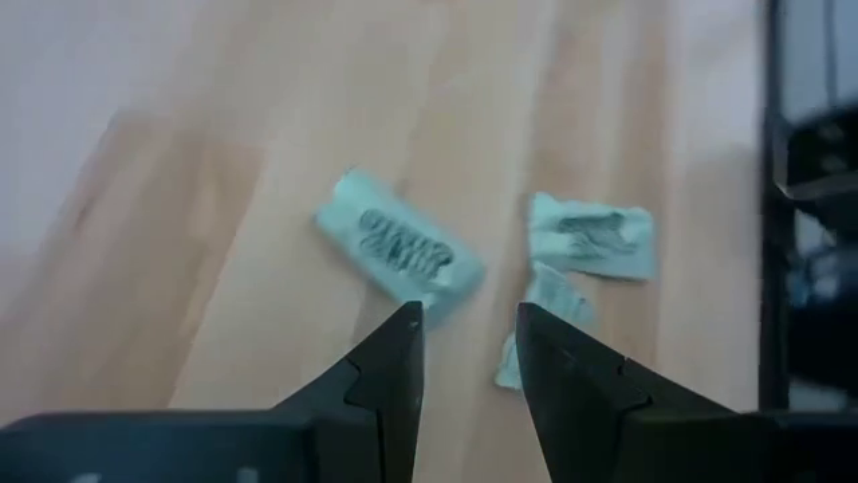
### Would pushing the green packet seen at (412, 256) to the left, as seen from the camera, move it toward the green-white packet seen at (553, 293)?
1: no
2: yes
1

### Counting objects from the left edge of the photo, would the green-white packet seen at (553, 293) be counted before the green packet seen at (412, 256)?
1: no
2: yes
1

